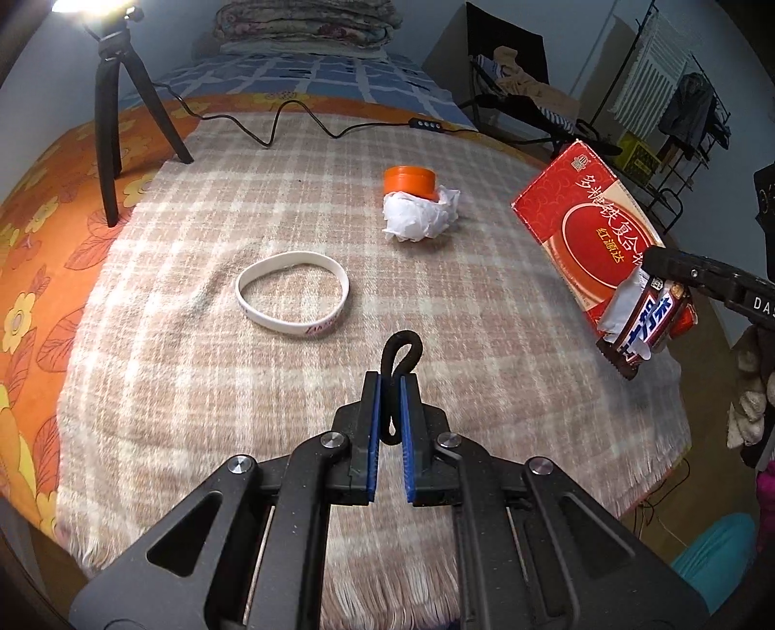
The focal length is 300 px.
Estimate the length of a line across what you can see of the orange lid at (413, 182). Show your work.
Real size ≈ 4.5 cm
Opposite edges: (383, 178), (436, 185)
Size in pixels = sqrt((436 - 383)^2 + (185 - 178)^2) = 53 px
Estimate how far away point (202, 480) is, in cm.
11.2
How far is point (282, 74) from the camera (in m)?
0.570
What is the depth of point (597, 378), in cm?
21.7
